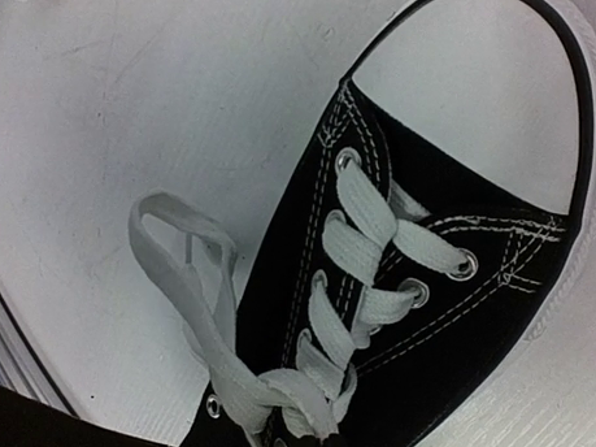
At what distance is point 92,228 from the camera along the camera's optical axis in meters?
0.236

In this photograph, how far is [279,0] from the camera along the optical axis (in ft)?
0.551

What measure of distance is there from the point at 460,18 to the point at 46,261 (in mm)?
280

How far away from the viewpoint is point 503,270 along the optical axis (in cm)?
10.4

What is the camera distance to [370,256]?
0.352ft

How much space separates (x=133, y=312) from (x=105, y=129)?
99 mm

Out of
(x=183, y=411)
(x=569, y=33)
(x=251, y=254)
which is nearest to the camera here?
(x=569, y=33)

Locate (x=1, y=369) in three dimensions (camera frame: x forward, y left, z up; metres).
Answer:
(0.307, 0.250, -0.121)

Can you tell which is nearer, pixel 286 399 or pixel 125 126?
pixel 286 399

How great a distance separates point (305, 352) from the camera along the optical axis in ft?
0.367

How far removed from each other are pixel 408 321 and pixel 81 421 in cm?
9.1

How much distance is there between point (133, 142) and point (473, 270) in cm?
17.5

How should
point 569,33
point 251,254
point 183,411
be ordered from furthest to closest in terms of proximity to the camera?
point 183,411 → point 251,254 → point 569,33

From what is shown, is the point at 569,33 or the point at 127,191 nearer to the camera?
the point at 569,33

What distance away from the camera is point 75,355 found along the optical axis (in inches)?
10.23

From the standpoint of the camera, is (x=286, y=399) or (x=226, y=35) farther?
(x=226, y=35)

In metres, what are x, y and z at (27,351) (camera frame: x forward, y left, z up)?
(0.290, 0.207, -0.096)

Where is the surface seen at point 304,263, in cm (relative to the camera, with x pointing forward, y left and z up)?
(12.9, -0.2, -1.1)

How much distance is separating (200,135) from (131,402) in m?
0.157

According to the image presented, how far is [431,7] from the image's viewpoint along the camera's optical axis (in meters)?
0.104

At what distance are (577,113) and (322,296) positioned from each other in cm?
7.9

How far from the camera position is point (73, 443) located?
8.8 cm

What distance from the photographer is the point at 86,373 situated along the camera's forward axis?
0.840ft
